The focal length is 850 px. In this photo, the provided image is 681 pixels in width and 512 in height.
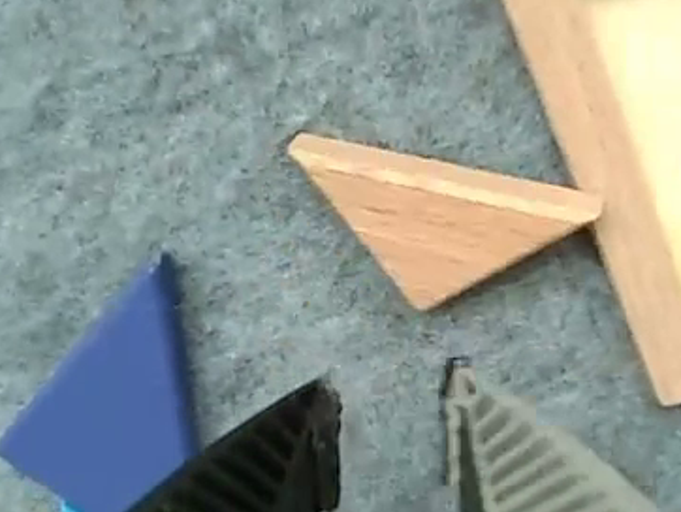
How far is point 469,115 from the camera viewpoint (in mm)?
136

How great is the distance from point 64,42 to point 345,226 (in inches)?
2.09

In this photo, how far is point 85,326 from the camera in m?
0.15

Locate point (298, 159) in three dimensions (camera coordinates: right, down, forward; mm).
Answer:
(-7, -15, 136)

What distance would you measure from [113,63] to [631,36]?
8.1 centimetres

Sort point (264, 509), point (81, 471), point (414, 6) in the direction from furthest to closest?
point (81, 471) > point (414, 6) > point (264, 509)

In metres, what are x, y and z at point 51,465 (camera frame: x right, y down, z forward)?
(-0.051, 0.037, 0.152)

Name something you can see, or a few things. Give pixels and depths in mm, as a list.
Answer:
- wooden triangle [443, 219]: 132 mm

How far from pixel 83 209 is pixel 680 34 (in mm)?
100

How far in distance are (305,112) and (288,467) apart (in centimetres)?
5.8

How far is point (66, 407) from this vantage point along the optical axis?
148 mm

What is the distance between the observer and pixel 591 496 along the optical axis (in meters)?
0.10

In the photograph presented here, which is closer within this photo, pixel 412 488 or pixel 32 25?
pixel 32 25

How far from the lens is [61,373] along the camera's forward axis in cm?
14.8

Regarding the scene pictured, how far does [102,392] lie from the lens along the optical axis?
14.7 centimetres

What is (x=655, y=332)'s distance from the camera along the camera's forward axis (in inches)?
5.35

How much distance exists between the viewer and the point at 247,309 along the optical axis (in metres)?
0.15
